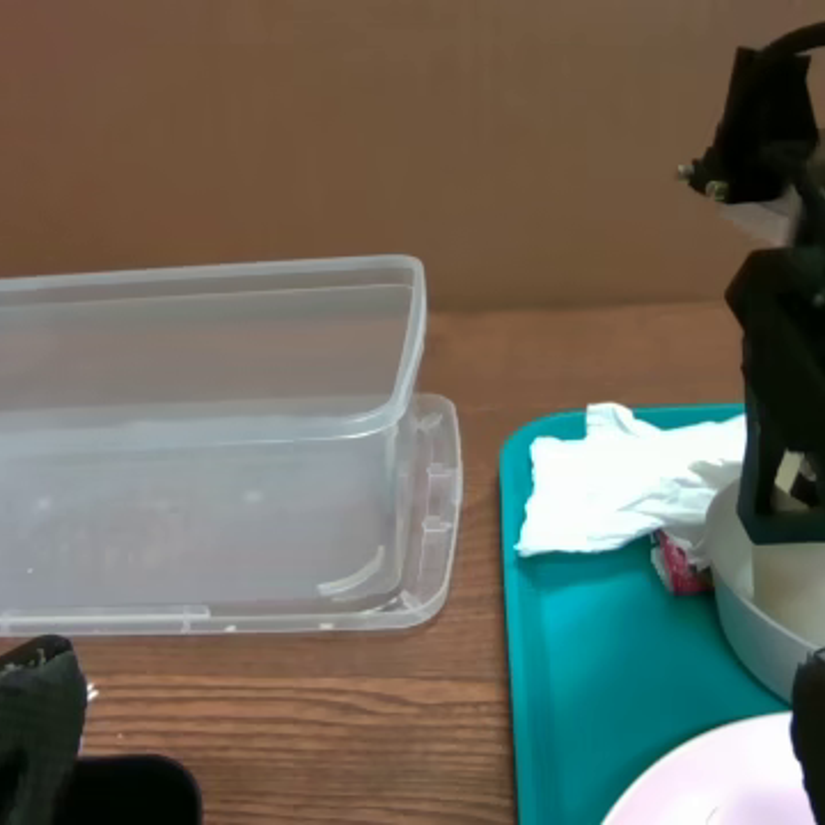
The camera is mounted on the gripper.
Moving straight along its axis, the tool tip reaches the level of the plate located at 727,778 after 3.5 inches.
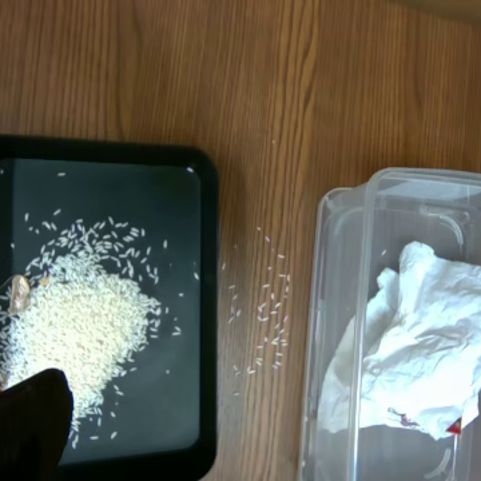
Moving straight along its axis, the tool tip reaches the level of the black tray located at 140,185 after 11.2 inches.
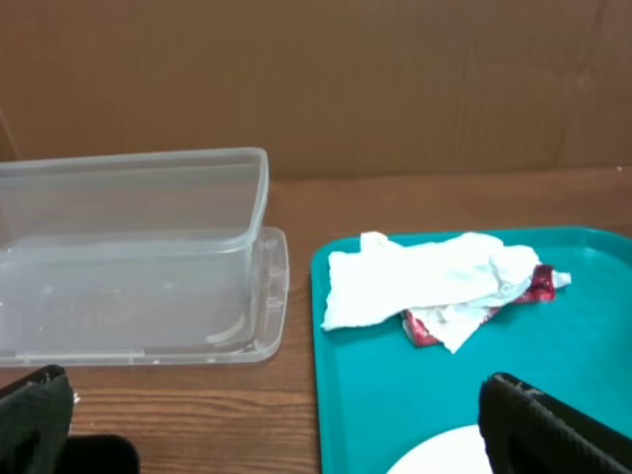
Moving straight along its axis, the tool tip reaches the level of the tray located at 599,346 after 6.6 inches.
